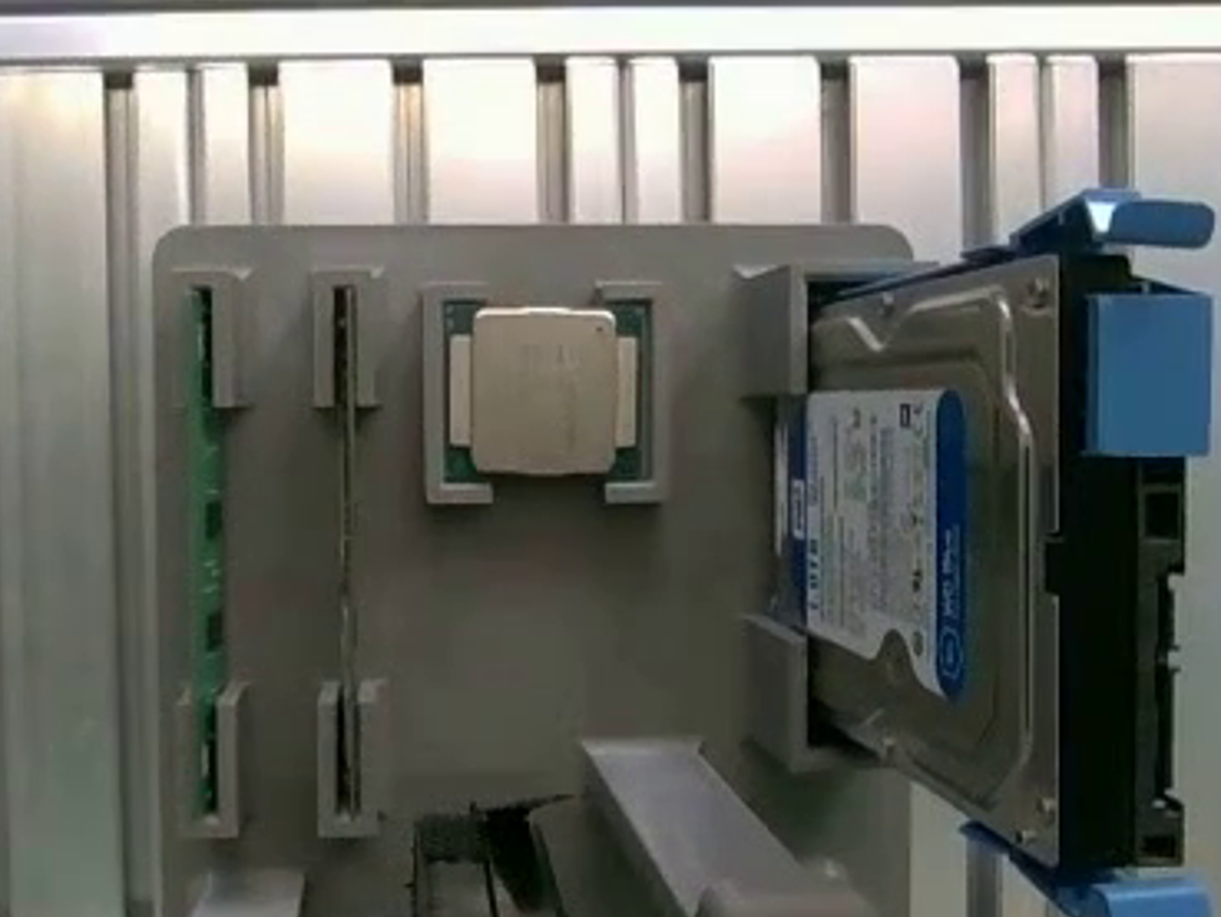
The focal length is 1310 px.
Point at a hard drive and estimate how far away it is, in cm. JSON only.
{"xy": [987, 441], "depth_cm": 23.0}
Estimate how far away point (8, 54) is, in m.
0.36
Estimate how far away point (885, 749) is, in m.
0.28
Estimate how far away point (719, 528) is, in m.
0.36
